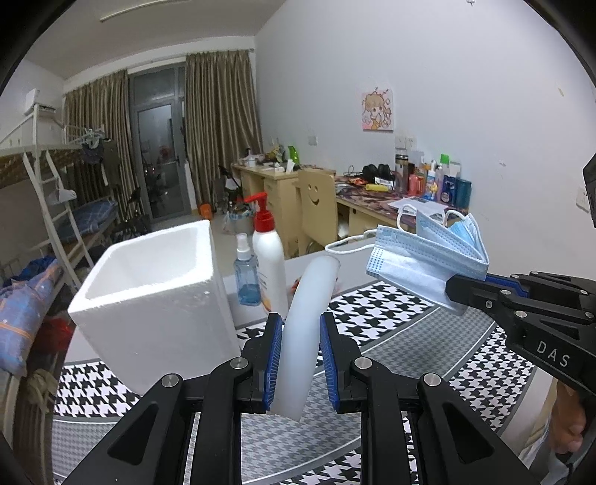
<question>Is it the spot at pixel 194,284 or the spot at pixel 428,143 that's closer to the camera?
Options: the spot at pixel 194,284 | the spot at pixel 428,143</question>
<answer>the spot at pixel 194,284</answer>
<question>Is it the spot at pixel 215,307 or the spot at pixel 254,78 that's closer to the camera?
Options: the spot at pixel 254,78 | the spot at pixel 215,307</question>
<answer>the spot at pixel 215,307</answer>
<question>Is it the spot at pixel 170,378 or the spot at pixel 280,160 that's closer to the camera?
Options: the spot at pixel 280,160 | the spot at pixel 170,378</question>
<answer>the spot at pixel 170,378</answer>
